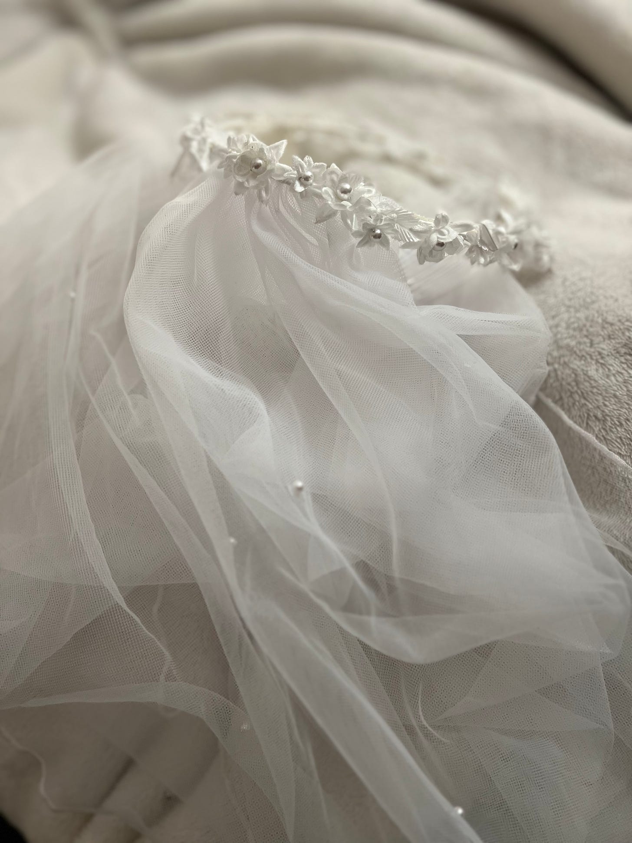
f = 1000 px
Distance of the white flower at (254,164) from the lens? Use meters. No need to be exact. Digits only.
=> 0.40
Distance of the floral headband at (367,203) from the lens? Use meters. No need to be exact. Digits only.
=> 0.40
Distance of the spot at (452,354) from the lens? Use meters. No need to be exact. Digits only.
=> 0.41
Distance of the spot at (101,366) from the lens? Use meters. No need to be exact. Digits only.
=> 0.43
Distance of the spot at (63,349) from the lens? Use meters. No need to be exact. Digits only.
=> 0.44
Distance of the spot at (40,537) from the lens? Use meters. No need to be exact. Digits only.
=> 0.40
